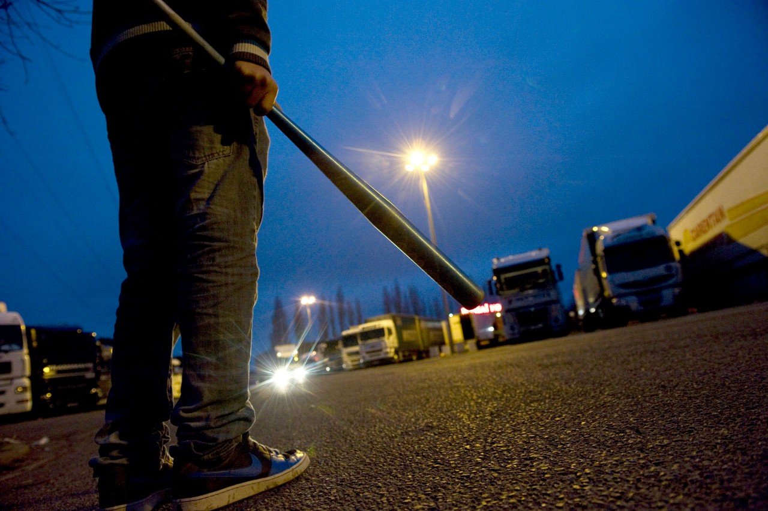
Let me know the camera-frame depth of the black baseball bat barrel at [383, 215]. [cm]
Approx. 103.9 cm.
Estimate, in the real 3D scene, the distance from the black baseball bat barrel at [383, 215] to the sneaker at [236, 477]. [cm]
Approx. 54.7 cm.
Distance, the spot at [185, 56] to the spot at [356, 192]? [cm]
Approx. 42.3 cm.
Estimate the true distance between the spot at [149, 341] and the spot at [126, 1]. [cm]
Approx. 68.0 cm.
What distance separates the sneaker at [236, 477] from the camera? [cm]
Approx. 94.0 cm.
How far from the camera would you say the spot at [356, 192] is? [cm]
Approx. 107.7 cm.
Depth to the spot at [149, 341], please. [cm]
Approx. 105.9 cm.
